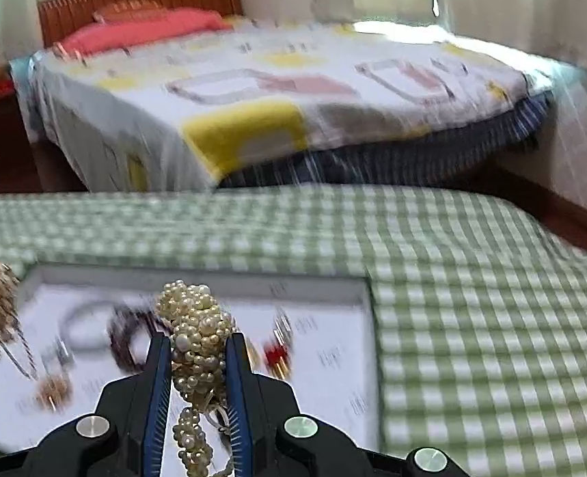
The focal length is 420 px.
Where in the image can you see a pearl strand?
(195,342)

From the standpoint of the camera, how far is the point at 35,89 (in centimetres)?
181.9

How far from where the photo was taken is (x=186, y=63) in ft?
3.754

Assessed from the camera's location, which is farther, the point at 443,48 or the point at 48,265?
the point at 443,48

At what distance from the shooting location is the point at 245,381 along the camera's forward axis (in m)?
0.096

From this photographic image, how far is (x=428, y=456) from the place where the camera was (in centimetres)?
7.3

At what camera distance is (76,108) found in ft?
3.711

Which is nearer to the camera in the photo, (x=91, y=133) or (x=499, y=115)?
(x=91, y=133)

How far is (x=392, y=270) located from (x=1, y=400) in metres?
0.372

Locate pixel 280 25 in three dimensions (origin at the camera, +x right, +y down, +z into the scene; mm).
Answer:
(-23, -1197, 2178)

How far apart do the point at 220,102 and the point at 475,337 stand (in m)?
0.578

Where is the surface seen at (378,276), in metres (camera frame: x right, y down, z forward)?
(0.083, 0.036, 0.402)

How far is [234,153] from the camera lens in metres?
0.655

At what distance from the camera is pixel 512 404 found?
0.909 feet

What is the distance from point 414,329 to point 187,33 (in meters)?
2.124

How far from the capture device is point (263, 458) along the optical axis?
0.073 meters

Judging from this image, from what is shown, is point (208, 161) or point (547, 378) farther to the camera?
point (208, 161)

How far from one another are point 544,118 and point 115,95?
152.9cm
